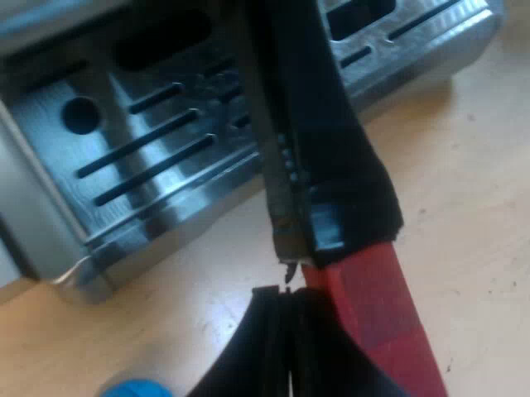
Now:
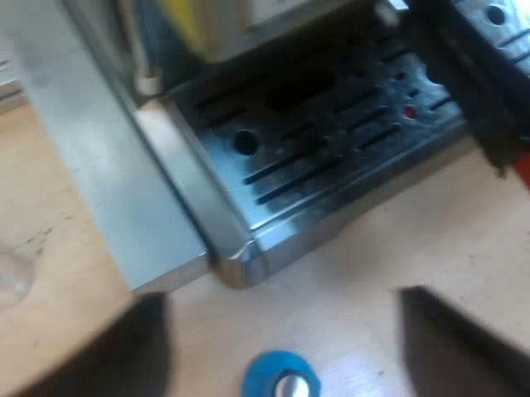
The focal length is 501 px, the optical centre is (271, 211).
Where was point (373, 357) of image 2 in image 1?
hidden
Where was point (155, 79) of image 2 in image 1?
out of view
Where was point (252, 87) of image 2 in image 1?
[90, 29]
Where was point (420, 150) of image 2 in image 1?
hidden
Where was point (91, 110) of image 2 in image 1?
out of view
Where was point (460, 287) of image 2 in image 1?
hidden
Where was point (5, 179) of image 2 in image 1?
out of view
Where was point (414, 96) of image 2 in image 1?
hidden
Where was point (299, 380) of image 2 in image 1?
out of view
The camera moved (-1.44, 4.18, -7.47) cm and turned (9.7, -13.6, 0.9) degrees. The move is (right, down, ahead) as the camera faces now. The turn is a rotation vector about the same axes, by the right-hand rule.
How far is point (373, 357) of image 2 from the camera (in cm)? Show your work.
Match in image 1: hidden, so can't triangulate
Estimated depth ≈ 34.2 cm
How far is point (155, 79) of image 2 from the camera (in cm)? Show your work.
Match in image 1: out of view, so can't triangulate
Estimated depth ≈ 29.7 cm
